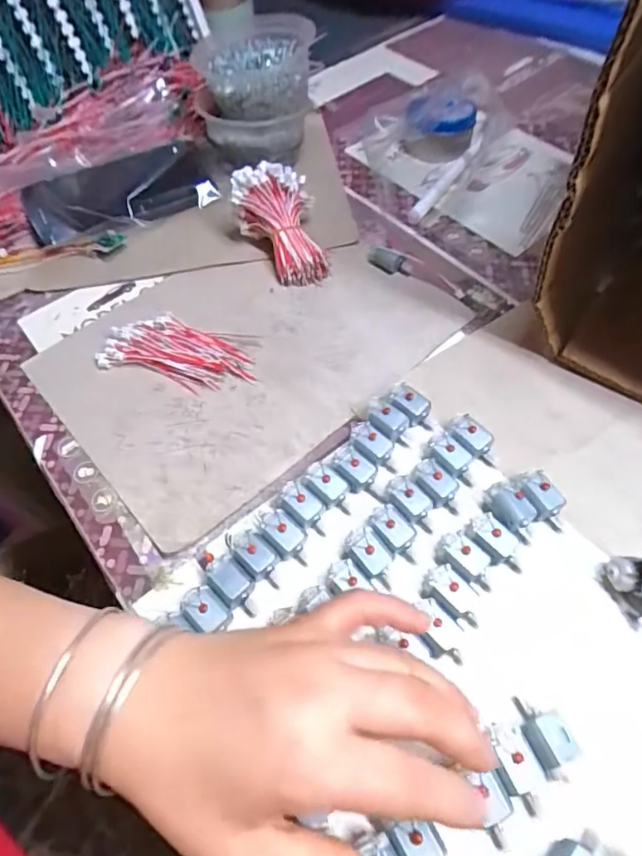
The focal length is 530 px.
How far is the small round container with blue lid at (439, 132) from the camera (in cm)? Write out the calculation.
Endpoints: (404, 124), (476, 124)
True size ≈ 6.6 cm
Apparent size = 476 − 404 = 72 px
Depth = focal length × true size ÷ apparent size = 530 × 6.6 ÷ 72 = 48.6 cm
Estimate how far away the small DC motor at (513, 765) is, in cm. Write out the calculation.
Endpoints: (490, 727), (536, 815)
True size ≈ 4.6 cm
Apparent size = √((536 − 490)² + (815 − 727)²) = 99 px
Depth = focal length × true size ÷ apparent size = 530 × 4.6 ÷ 99 = 24.6 cm
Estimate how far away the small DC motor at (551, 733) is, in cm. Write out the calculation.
Endpoints: (515, 697), (558, 774)
True size ≈ 4.2 cm
Apparent size = √((558 − 515)² + (774 − 697)²) = 88 px
Depth = focal length × true size ÷ apparent size = 530 × 4.2 ÷ 88 = 25.3 cm
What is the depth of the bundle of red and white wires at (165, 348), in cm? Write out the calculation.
Endpoints: (105, 342), (255, 379)
True size ≈ 11.3 cm
Apparent size = √((255 − 105)² + (379 − 342)²) = 154 px
Depth = focal length × true size ÷ apparent size = 530 × 11.3 ÷ 154 = 38.9 cm
